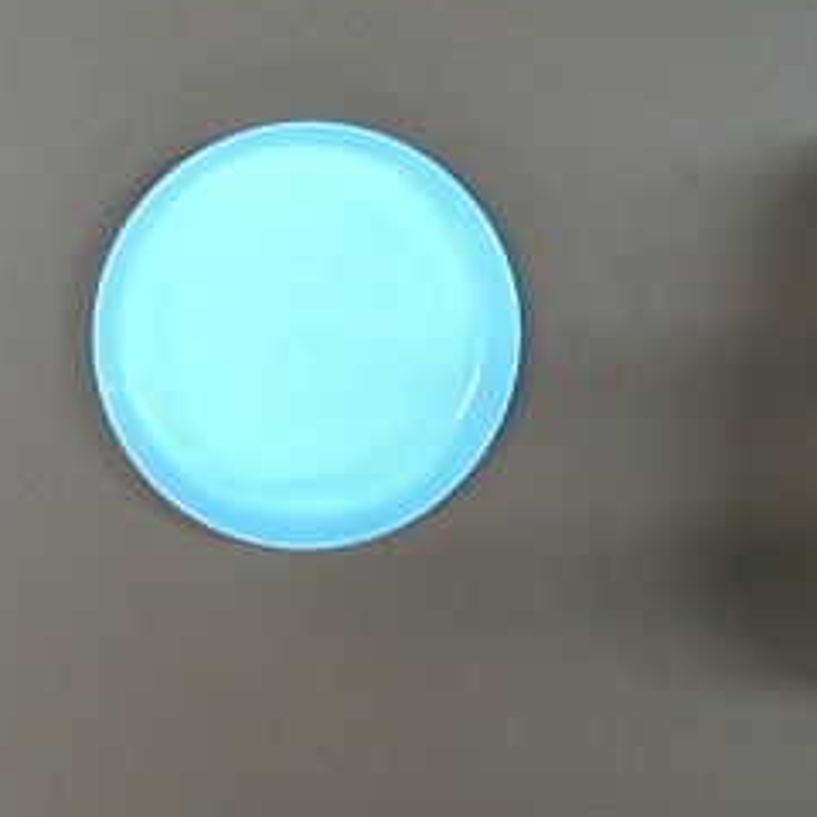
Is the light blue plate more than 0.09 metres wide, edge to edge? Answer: yes
